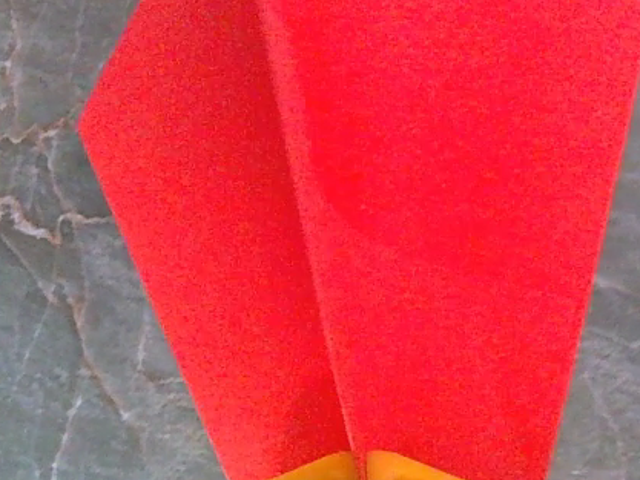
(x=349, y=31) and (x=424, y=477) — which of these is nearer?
(x=424, y=477)

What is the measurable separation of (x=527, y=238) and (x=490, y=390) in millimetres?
27

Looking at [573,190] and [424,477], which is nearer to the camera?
[424,477]

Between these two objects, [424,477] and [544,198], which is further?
[544,198]

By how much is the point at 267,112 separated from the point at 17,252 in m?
0.051

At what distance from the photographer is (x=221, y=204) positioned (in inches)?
4.20

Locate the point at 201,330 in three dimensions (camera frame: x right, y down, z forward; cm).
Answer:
(-2.0, 1.5, 10.2)

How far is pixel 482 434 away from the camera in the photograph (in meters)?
0.095

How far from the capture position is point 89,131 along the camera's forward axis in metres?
0.116

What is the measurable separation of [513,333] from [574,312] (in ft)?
0.040

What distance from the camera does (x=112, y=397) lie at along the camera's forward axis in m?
0.103

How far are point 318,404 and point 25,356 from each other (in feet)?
0.169

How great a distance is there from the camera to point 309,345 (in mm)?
99

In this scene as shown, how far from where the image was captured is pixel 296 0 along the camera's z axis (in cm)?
11.8

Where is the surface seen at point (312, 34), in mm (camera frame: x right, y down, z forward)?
(-1, -39, 116)

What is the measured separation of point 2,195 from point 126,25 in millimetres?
41

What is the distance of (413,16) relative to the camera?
114 mm

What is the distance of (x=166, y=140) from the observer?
11.1 cm

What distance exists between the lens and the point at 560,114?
0.354 ft

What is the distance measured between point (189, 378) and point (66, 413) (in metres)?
0.021

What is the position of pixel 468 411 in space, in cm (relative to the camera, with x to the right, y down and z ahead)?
(2.4, 2.8, 9.5)
